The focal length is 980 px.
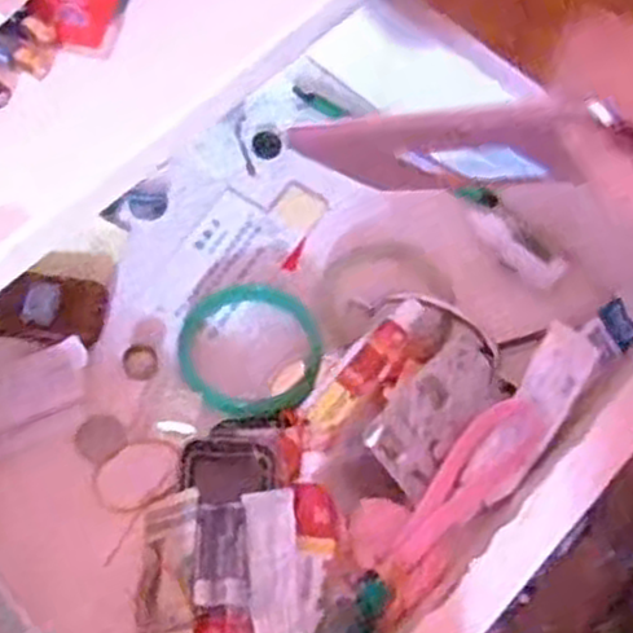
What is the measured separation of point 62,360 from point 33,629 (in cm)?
13.2

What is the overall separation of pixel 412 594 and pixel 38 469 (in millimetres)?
188

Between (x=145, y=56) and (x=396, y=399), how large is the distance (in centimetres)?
20.8

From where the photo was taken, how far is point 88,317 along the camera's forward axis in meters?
0.50

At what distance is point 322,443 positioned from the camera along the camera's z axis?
0.49 m

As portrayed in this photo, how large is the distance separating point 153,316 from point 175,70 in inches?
6.00

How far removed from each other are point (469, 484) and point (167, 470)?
0.486 ft

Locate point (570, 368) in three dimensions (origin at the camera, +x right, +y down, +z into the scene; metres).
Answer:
(0.126, 0.026, 0.505)

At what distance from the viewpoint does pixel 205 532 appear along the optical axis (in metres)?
0.45

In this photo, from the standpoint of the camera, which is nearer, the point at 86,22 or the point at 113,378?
the point at 86,22

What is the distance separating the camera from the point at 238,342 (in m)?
0.52

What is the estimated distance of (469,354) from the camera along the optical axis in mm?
513

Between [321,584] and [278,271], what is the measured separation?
17.3 centimetres

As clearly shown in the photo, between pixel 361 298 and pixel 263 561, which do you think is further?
pixel 361 298

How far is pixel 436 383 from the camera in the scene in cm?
50.3

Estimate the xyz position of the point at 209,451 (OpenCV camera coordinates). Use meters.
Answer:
(-0.053, 0.066, 0.482)

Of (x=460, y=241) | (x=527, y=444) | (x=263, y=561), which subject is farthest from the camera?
(x=460, y=241)

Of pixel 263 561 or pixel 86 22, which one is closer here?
pixel 86 22

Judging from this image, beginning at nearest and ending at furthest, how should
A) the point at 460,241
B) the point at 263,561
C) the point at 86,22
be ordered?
the point at 86,22 < the point at 263,561 < the point at 460,241

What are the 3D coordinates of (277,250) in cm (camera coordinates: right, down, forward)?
(-2.2, -3.7, 55.3)

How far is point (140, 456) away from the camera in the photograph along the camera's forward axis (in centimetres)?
48.8

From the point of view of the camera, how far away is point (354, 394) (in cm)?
50.6

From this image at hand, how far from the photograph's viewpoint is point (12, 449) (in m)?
0.47
